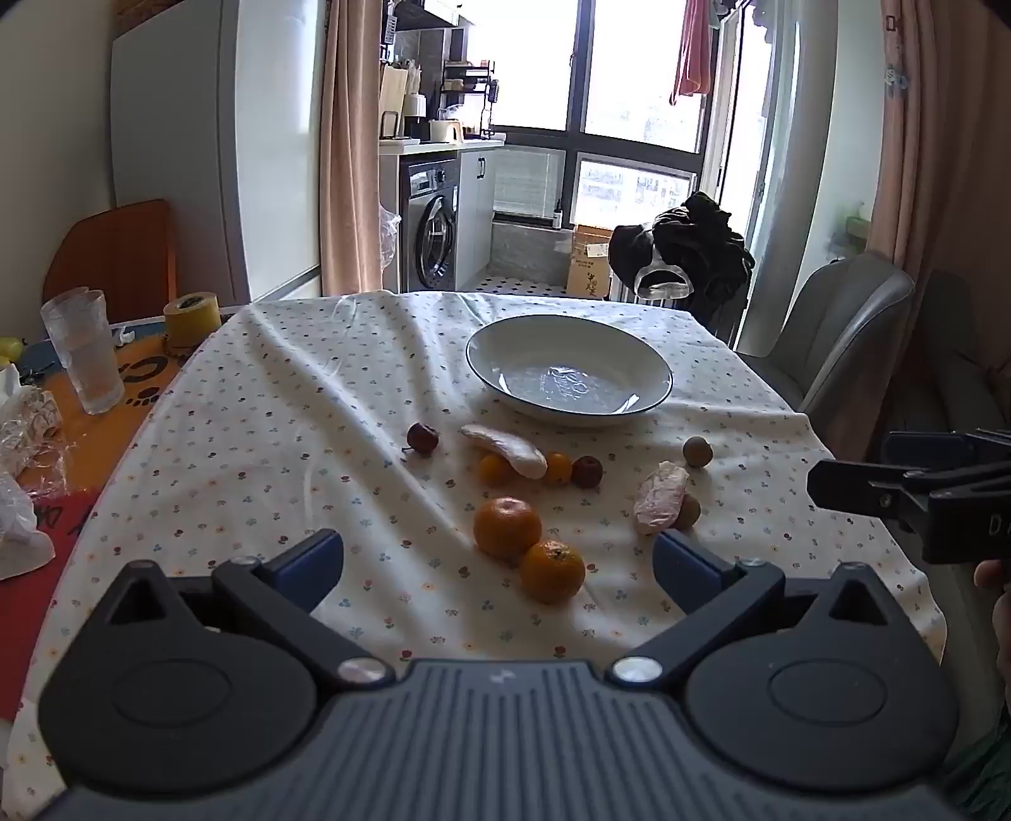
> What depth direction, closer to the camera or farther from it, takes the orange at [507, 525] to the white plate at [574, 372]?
farther
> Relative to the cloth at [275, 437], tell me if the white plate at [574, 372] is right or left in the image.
right
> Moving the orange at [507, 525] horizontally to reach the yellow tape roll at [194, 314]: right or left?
left
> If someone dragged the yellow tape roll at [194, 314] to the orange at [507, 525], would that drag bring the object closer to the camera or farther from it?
closer
